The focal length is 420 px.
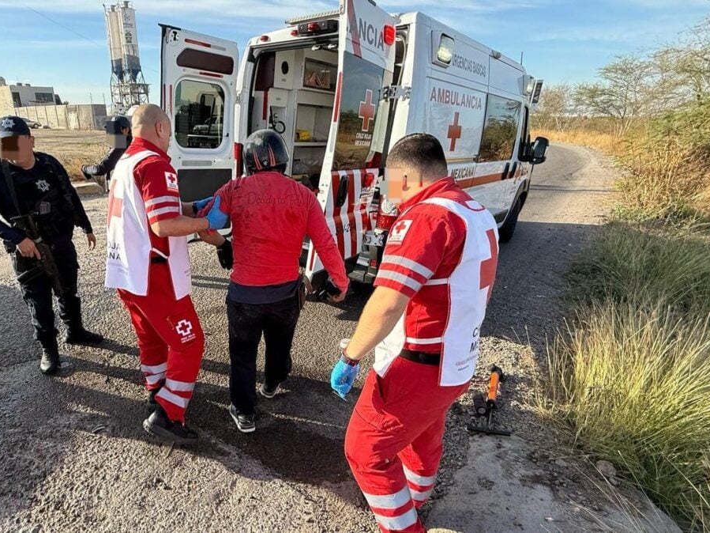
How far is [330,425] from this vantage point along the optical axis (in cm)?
277

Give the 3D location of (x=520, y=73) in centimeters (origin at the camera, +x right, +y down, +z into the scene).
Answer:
(244, -283, 625)

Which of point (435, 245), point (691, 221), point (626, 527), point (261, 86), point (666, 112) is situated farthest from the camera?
point (666, 112)

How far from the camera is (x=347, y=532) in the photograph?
203cm

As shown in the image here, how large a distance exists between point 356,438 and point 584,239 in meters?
7.62

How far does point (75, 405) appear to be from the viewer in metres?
2.74

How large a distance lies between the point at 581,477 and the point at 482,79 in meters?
4.32

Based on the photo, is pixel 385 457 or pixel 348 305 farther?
pixel 348 305

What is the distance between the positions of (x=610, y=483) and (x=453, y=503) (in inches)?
35.5

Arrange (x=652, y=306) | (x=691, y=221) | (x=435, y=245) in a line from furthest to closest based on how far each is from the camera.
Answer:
(x=691, y=221) → (x=652, y=306) → (x=435, y=245)

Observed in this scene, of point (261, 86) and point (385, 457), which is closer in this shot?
point (385, 457)

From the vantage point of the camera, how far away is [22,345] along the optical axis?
10.9ft

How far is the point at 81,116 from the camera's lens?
46.0 meters

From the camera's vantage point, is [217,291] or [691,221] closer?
[217,291]

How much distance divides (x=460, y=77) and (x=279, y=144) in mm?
2895

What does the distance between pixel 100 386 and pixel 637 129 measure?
12.6 m

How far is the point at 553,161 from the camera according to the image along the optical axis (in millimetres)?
22161

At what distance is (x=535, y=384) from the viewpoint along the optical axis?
129 inches

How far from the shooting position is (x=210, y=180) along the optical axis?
477 cm

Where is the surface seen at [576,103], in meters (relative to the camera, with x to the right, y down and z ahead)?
(18.68, -13.79, 35.95)

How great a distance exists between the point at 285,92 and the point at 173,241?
3.62 meters

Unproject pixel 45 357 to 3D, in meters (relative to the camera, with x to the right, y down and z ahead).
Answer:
(-2.23, 0.65, 3.02)

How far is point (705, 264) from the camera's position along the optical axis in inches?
198
